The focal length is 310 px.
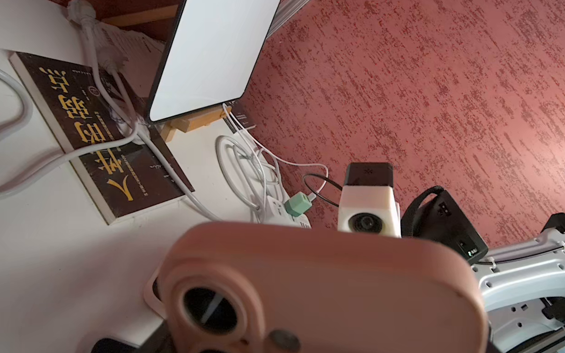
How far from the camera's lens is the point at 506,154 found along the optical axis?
0.701 m

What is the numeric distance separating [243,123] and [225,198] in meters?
0.298

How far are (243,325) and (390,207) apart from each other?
0.400 feet

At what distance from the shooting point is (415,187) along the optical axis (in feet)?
2.554

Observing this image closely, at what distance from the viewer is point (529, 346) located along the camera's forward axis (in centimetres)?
40.7

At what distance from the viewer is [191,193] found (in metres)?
0.459

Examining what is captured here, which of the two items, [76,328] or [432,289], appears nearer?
[432,289]

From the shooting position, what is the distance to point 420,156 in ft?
2.509

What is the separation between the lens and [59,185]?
334 mm

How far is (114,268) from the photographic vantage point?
0.335 metres

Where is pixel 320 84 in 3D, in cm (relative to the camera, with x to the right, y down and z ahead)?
(10.6, -23.9, 82.5)

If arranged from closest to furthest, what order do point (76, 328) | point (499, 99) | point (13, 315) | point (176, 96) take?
point (13, 315) < point (76, 328) < point (176, 96) < point (499, 99)

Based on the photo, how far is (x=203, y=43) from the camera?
17.11 inches

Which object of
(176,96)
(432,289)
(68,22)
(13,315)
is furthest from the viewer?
(68,22)

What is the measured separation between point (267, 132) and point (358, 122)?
0.855ft

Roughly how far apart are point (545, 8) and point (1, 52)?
0.992 metres

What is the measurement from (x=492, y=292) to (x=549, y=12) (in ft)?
2.288

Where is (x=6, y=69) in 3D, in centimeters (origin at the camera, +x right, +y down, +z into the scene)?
(-29.1, -11.0, 35.5)

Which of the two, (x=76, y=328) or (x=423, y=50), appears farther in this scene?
(x=423, y=50)

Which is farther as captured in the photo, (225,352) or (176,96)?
(176,96)

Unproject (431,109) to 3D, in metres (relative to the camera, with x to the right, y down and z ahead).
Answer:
(0.383, -0.162, 0.741)

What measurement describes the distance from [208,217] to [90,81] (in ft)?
0.767

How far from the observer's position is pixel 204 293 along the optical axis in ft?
0.233
